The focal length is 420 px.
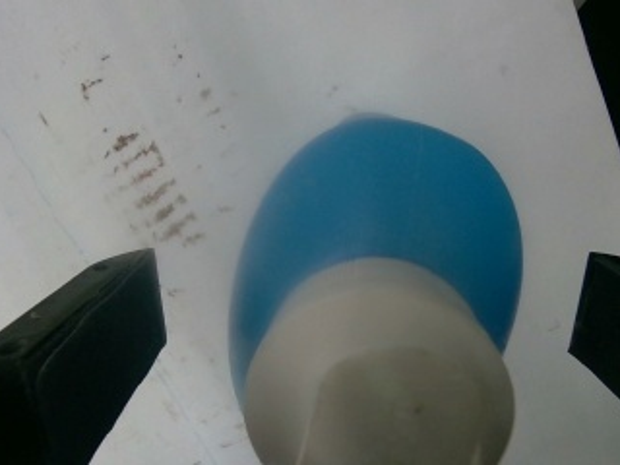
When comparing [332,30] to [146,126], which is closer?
[332,30]

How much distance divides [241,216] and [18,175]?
134 millimetres

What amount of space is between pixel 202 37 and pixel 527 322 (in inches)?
9.40

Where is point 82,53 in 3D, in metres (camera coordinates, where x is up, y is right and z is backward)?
(0.096, -0.122, -0.229)

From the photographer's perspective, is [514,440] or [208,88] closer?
[208,88]

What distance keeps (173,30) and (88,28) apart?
46mm

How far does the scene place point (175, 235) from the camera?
24.9cm

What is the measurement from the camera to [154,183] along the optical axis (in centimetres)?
24.3

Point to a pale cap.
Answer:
[378,378]

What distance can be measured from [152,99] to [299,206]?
0.19 metres

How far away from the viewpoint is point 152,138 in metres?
0.24

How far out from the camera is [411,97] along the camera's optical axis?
21.6 centimetres

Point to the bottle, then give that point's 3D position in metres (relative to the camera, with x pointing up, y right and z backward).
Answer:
(378, 223), at (0.001, 0.010, -0.062)

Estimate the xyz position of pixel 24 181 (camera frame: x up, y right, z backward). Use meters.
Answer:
(0.030, -0.168, -0.251)

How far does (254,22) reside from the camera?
215 millimetres

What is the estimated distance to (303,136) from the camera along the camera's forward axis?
22.7cm

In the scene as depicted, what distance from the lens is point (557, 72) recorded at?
8.10 inches

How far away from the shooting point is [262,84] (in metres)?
0.22

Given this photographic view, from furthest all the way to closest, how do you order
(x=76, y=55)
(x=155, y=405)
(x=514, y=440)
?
(x=155, y=405), (x=514, y=440), (x=76, y=55)
